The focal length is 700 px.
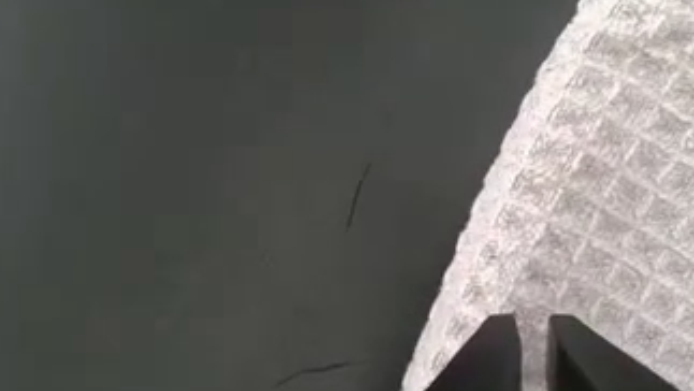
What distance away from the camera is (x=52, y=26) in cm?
17.1

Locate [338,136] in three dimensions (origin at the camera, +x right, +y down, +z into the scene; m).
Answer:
(-0.001, -0.012, 0.145)

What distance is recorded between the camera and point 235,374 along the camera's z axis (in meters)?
0.158

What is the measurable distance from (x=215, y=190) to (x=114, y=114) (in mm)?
30

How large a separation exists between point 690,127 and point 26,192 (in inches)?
5.82

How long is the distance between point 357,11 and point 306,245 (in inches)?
1.92

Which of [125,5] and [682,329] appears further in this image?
[125,5]

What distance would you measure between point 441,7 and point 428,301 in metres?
0.058

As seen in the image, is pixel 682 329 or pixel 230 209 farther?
pixel 230 209

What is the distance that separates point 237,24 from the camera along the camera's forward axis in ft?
0.499

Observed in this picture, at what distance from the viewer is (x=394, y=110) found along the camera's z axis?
5.50 inches

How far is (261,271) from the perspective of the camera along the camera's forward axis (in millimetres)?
154

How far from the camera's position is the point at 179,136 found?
16.0cm

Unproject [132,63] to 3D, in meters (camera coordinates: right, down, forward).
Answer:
(-0.046, -0.029, 0.163)

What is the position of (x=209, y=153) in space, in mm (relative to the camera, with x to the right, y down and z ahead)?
(-29, -9, 157)

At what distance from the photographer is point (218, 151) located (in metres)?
0.156

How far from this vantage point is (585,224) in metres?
0.116

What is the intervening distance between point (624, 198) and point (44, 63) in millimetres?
132

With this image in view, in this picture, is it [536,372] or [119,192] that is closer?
[536,372]

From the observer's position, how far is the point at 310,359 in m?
0.151

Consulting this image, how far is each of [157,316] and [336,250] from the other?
1.85 inches
